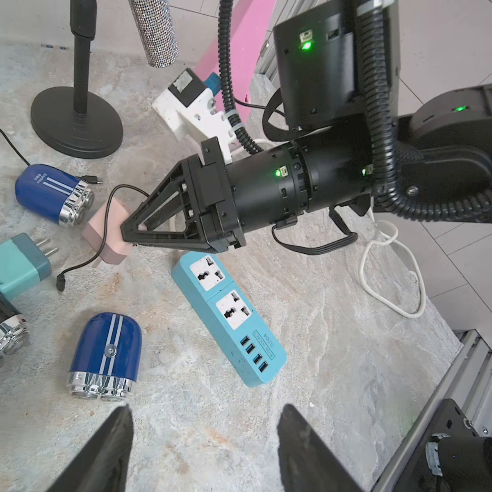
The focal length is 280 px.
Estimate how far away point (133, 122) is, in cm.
41.7
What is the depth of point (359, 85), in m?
0.153
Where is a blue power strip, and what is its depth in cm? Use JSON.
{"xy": [229, 315], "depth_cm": 30.7}
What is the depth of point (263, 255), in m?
0.401
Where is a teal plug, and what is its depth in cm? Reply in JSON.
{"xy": [11, 267], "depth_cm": 24.1}
